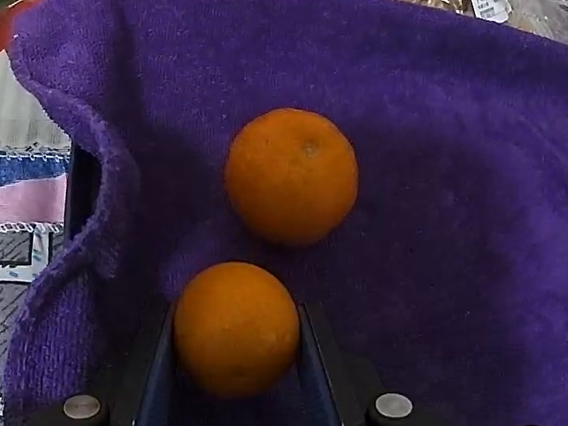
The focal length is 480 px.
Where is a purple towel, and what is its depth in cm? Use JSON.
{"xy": [438, 152], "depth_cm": 18.3}
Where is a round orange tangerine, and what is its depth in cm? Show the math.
Location: (233, 328)
Endpoints: (189, 282), (282, 375)
Span in the image = √((282 − 189)² + (375 − 282)²) = 132 px
Real span ≈ 3.0 cm
Distance from the camera = focal length × real span ÷ span in the image = 480 × 3.0 ÷ 132 = 10.9 cm
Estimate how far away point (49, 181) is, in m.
0.149
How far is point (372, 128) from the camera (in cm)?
18.2
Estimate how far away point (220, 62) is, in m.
0.166
